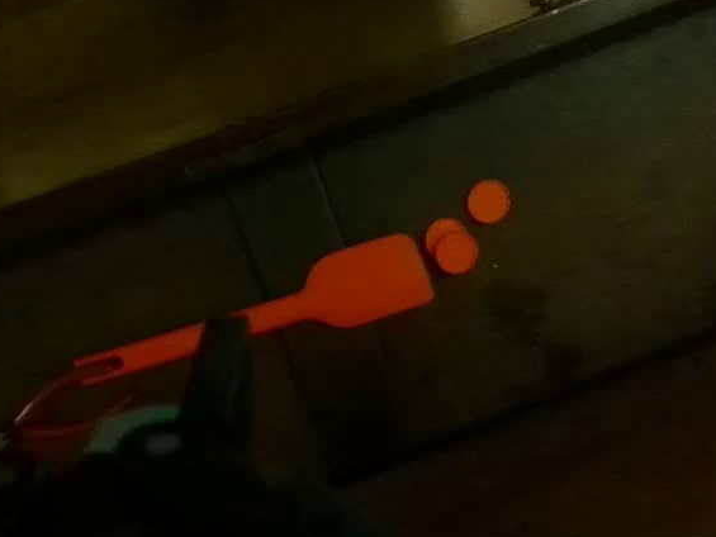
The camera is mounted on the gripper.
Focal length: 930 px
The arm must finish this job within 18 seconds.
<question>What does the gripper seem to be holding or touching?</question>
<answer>A spatula's handle</answer>
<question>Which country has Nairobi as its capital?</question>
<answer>Kenya</answer>
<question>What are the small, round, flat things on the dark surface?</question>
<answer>They look like orange plastic discs, perhaps caps or tokens.</answer>
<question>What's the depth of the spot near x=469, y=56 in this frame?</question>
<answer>60.9 cm</answer>
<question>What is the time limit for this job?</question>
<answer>18 seconds</answer>
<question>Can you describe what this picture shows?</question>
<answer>In a dim scene, a gripper is at the handle of an orange spatula lying on a dark surface, with three small orange discs near its flat end.</answer>
